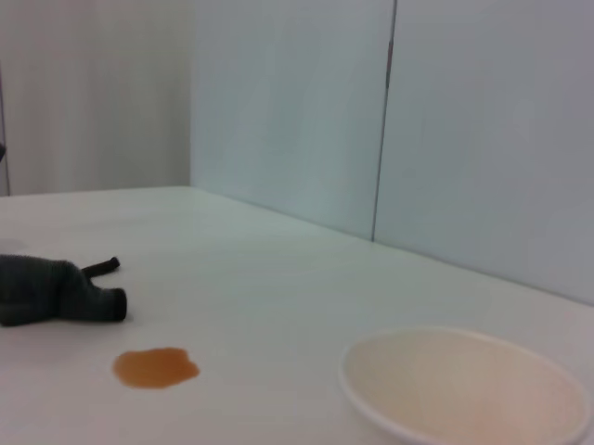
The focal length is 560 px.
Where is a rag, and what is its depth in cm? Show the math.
Pixel: (55, 289)
Opposite edges: (63, 260), (63, 320)
Span in pixels = 320 - 260 = 60 px
Actual span ~ 4.0 cm
Distance = focal length * actual span / span in pixels = 560 * 4.0 / 60 = 37.3 cm
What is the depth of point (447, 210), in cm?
57.3
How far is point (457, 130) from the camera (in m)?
0.552
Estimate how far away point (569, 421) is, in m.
0.284
